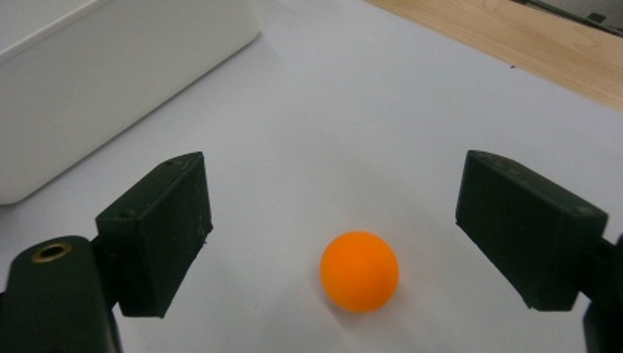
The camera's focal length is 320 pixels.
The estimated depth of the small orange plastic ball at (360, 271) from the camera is 15.5 cm.
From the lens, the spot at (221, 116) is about 26.6 cm away.
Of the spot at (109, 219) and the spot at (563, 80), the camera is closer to the spot at (109, 219).
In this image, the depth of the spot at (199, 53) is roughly 27.3 cm.
